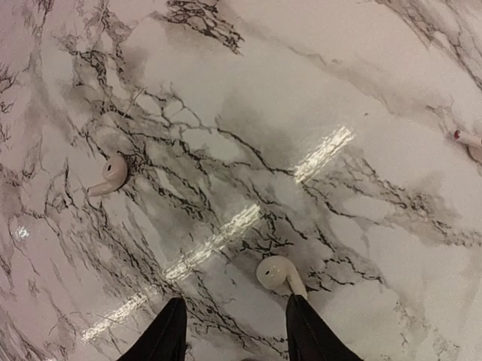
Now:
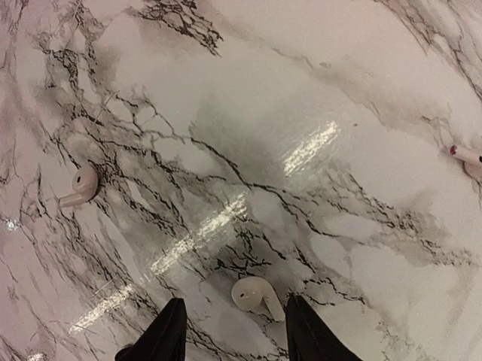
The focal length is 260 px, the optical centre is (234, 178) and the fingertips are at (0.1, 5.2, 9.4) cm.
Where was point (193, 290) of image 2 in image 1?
[219, 272]
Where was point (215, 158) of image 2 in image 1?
[240, 146]
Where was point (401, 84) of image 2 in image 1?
[406, 77]
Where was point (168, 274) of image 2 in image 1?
[194, 257]
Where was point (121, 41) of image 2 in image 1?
[148, 42]
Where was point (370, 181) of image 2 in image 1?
[382, 165]
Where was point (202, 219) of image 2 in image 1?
[228, 203]
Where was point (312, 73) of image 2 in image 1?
[325, 69]
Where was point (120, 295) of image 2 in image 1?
[146, 281]
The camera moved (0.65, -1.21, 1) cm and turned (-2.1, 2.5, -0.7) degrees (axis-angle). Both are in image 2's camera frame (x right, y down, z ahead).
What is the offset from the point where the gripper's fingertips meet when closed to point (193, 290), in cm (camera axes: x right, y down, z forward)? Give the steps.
In image 1: (219, 272)
Lens distortion: too large to triangulate
Depth by eye ≈ 12.5 cm
Right of the camera ≈ -2.1 cm
Down from the camera ≈ 5.8 cm
From the fingertips = (right, down, depth) - fingertips = (-2.1, 5.8, 12.5) - (0.1, 5.2, 9.4) = (-2.2, 0.6, 3.1) cm
Would closing now pinch that exact spot? no
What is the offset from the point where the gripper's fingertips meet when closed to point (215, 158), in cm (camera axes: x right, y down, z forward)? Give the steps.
In image 1: (240, 146)
Lens distortion: small
With the camera's turn undone = (240, 146) rotated by (2.1, -2.5, 0.7) degrees = (229, 136)
Disparity in y = 136 - 158 = -22 px
Pixels from centre = 136 - 178 = -42 px
Depth = (focal length · move down - pixels from centre · move ahead) / disparity = (260 · (-1.21) - (-42) · 1) / (-22) = (-314.6 - (-42)) / (-22) = -272.6 / (-22) = 12.4 cm
Right of the camera = (x - centre x) · depth / focal length = (215 - 234) · 12.4 / 260 = -0.9 cm
Down from the camera = (y - centre y) · depth / focal length = (158 - 178) · 12.4 / 260 = -1.0 cm
From the fingertips = (right, down, depth) - fingertips = (-0.9, -1.0, 12.4) - (0.1, 5.2, 9.4) = (-1.0, -6.2, 3.0) cm
Would closing now pinch that exact spot? no
